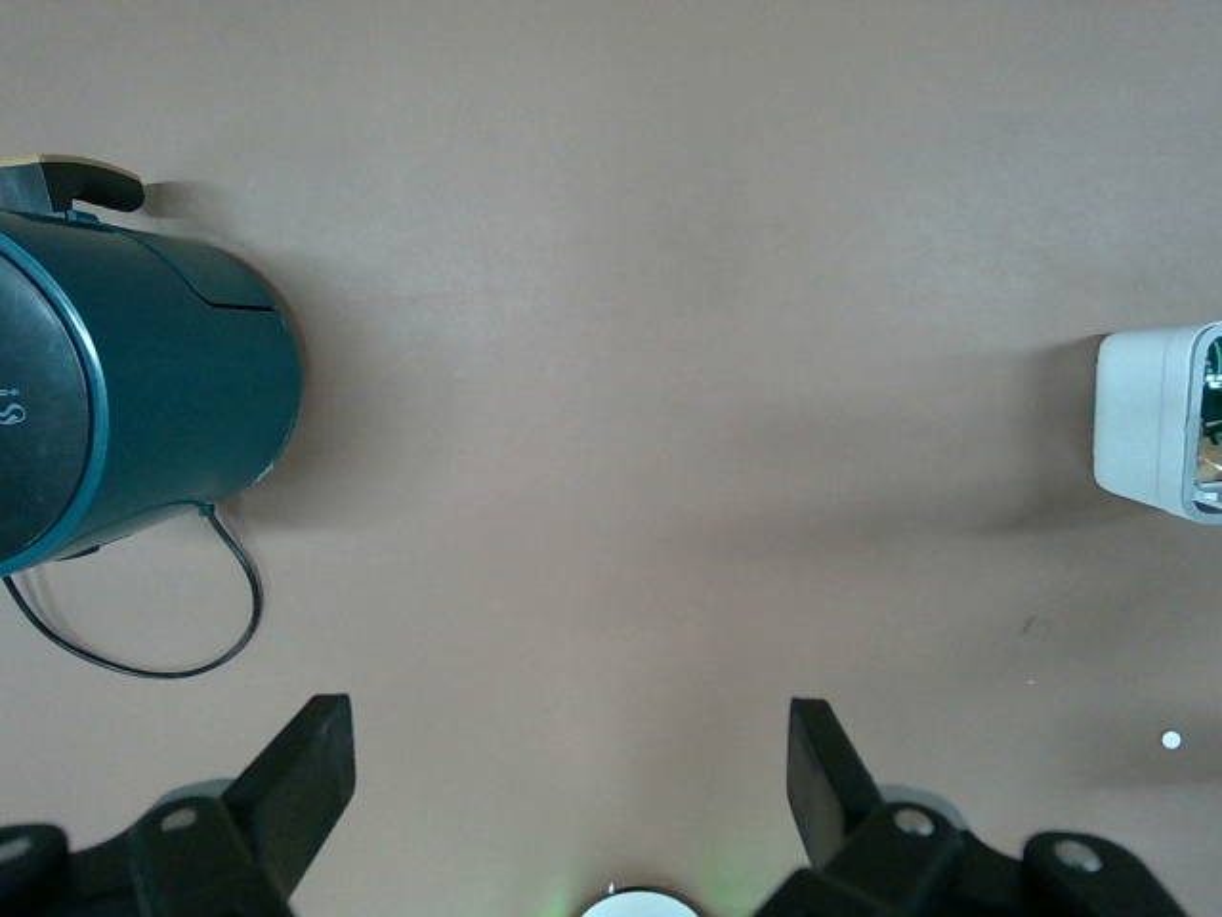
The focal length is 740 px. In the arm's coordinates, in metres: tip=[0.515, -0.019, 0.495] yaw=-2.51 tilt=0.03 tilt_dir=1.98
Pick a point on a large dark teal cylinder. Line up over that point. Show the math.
Large dark teal cylinder: at (149, 367)
Spot straight below the gripper: (609, 470)
Gap right in the picture: about -0.269 m
Gap up in the picture: about 0.094 m
Picture right, in the arm's axes = (cos(yaw), sin(yaw)) = (cos(-2.51), sin(-2.51)) = (-0.807, -0.590)
Picture up, in the arm's axes = (-sin(yaw), cos(yaw)) = (0.590, -0.807)
Move = gap right * picture right + gap up * picture up = -0.269 * (-0.807, -0.590) + 0.094 * (0.590, -0.807) = (0.273, 0.083) m
Goal = tip + move = (0.515, -0.019) + (0.273, 0.083) = (0.788, 0.064) m
Length of the move = sqrt(0.273^2 + 0.083^2) = 0.285 m
Lined up to begin with (within 0.02 m)? 0.285 >= 0.02, so no
